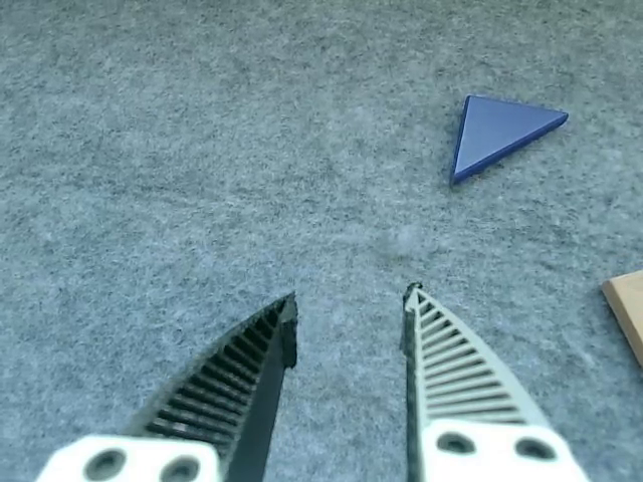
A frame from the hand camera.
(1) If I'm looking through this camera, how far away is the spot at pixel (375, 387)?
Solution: 17.9 centimetres
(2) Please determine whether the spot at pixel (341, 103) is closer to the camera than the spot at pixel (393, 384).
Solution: no
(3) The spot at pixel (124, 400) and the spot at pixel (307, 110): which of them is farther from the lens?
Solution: the spot at pixel (307, 110)
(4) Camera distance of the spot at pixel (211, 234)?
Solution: 21.3 centimetres
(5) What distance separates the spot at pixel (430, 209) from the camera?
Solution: 20.9 centimetres
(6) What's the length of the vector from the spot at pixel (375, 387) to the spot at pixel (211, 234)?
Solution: 10.1 centimetres
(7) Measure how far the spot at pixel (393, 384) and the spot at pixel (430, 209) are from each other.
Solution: 8.0 centimetres
